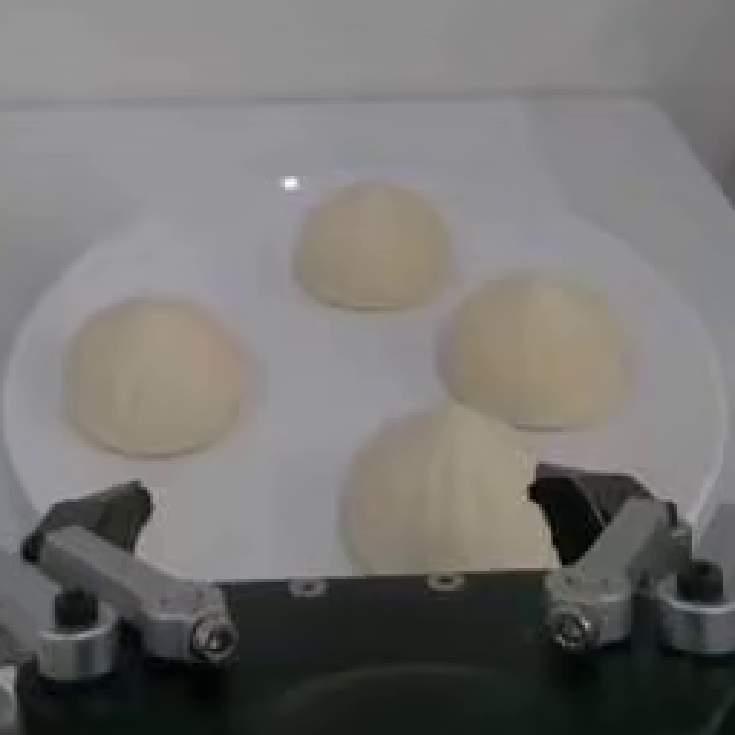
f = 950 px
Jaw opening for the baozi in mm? Approximately 81 millimetres.
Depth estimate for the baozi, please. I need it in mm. The depth is 434 millimetres.
